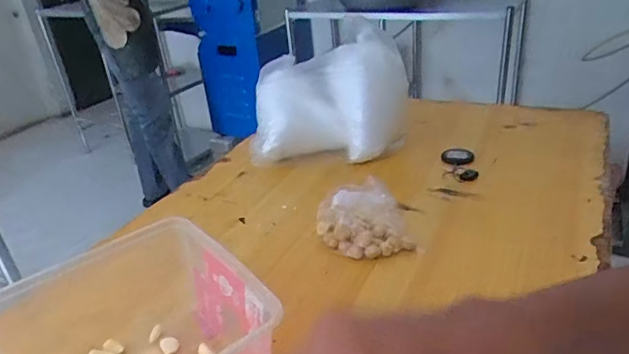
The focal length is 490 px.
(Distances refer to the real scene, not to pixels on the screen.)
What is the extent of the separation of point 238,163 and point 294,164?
0.107 metres

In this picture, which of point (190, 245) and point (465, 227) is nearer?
point (190, 245)

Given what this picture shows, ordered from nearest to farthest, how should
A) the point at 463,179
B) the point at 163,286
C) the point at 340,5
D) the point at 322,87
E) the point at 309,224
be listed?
the point at 163,286 → the point at 309,224 → the point at 463,179 → the point at 322,87 → the point at 340,5

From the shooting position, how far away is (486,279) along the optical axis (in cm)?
65.6

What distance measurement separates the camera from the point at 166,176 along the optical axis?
71.77 inches

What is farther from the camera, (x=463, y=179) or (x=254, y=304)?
(x=463, y=179)

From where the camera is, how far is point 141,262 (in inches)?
23.52

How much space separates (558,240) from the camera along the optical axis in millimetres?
647

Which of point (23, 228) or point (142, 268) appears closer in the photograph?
point (142, 268)

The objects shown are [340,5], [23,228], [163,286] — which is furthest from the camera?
[23,228]

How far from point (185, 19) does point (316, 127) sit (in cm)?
127.8

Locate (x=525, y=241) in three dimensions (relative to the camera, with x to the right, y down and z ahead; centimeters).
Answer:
(28.1, 8.6, 65.4)

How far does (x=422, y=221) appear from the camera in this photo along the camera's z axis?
0.649 meters

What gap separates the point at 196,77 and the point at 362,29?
1.495m

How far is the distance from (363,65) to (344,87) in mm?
49

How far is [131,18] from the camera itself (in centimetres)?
160.6

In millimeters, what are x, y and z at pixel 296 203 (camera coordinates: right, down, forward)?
(-24, 36, 662)

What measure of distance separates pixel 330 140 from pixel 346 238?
0.247m

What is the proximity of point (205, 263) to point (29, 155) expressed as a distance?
172.3 cm

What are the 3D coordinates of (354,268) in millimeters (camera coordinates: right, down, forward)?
(46, 105, 564)

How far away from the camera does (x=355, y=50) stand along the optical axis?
0.740 meters

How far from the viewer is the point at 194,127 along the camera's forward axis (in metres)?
2.394

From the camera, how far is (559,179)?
35.58 inches
